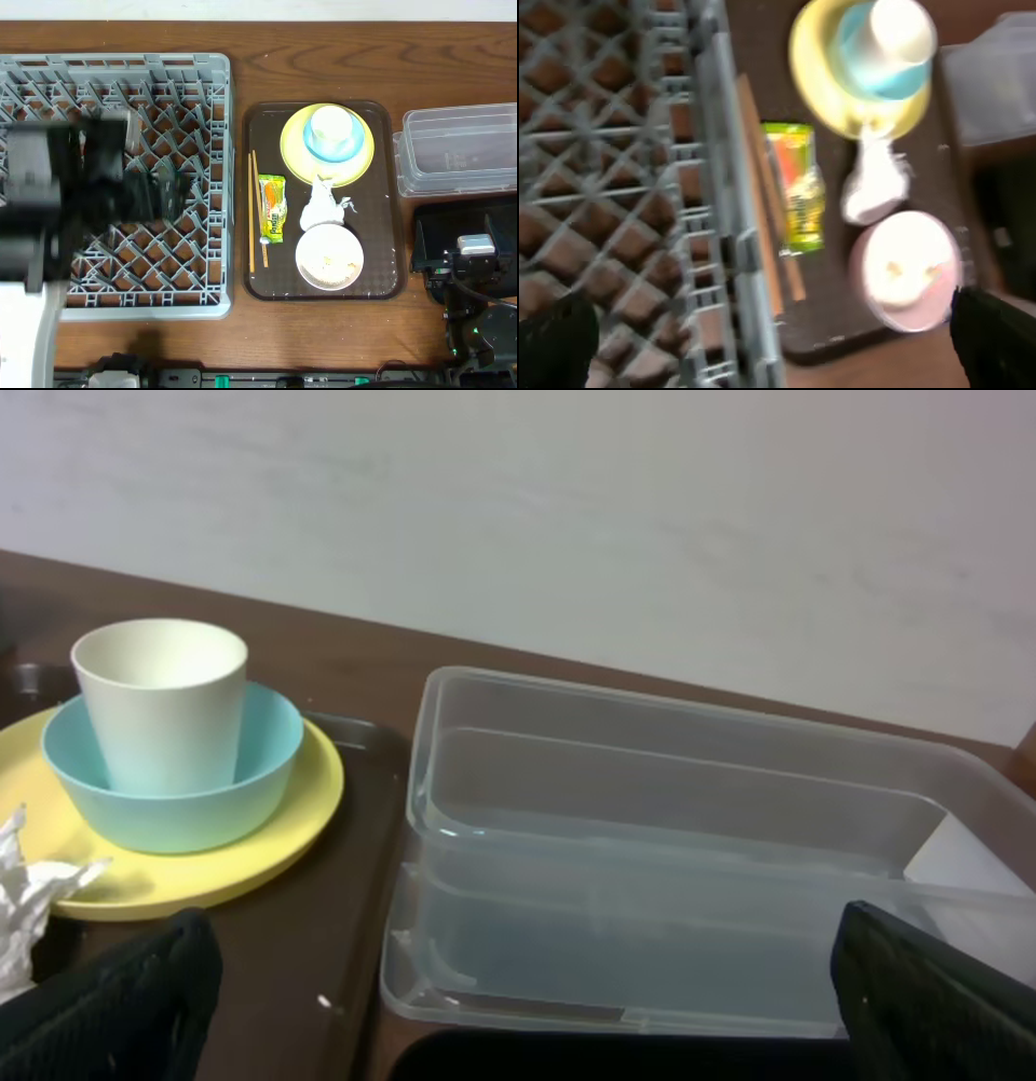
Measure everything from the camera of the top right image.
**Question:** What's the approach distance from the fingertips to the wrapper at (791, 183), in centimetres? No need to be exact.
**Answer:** 30 cm

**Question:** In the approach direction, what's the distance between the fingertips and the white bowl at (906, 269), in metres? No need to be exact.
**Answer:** 0.28 m

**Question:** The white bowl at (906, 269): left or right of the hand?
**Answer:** right

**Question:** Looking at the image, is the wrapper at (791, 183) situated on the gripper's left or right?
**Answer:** right

